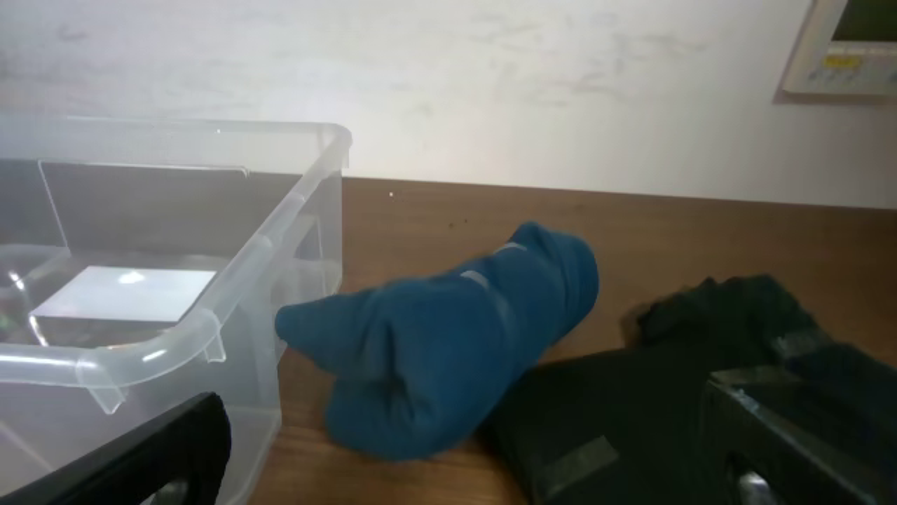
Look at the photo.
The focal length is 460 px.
> Gripper yanks the grey strip seen at <593, 455> sideways, camera view: which way does it go, left or right?
Left
> Suppose the grey strip seen at <593, 455> were carried across to the other side of the gripper. Would the gripper then be to the left of it, as the camera sees it?
No
> Should a centred tool travel away from or towards the right side of the frame to grab the container seen at <173, 218>?
Away from
